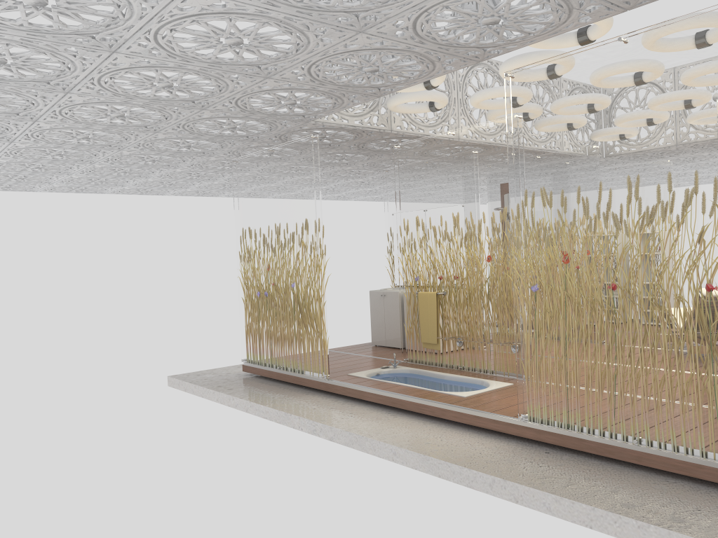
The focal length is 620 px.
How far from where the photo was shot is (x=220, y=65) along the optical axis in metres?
4.73

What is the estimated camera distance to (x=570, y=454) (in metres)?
4.35

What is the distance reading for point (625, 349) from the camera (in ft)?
13.1

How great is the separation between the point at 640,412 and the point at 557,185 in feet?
5.21

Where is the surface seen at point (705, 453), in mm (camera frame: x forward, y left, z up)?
(3636, -2028, -1080)

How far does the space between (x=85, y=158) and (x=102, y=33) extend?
193 inches

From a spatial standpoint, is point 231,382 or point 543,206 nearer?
point 543,206

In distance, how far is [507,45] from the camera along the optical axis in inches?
180

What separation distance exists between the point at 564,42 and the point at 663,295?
2560 mm

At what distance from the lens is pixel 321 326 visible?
660 cm

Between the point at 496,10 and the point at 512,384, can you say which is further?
the point at 512,384

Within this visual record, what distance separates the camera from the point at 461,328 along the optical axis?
265 inches

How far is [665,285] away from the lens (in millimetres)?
3768

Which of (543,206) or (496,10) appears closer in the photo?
(496,10)

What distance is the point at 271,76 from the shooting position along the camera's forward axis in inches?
200

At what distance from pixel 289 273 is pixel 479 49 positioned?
337 centimetres

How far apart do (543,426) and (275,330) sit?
145 inches

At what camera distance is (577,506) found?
11.6ft

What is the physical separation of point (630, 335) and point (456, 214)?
9.85 ft

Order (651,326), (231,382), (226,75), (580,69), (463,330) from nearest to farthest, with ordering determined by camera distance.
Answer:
(651,326) → (580,69) → (226,75) → (463,330) → (231,382)

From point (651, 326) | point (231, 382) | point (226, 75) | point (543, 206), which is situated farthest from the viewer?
point (231, 382)

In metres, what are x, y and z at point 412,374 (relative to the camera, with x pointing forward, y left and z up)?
(6.91, -0.60, -1.17)

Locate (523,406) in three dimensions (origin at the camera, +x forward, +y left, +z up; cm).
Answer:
(462, -122, -102)
